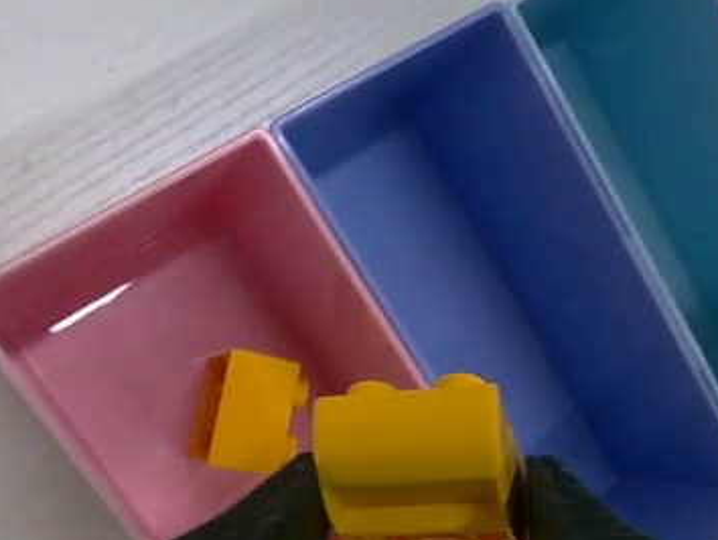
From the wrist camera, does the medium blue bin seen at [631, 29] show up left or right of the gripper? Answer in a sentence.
To center on the medium blue bin seen at [631, 29], the arm must translate right.
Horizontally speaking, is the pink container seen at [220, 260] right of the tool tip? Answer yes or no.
no
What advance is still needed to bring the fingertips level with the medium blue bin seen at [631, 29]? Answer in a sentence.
Depth-wise, along the approach, the medium blue bin seen at [631, 29] lies in front of the fingers by 180 mm.
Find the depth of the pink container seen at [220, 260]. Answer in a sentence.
The z-distance from the camera to the pink container seen at [220, 260] is 237 mm.
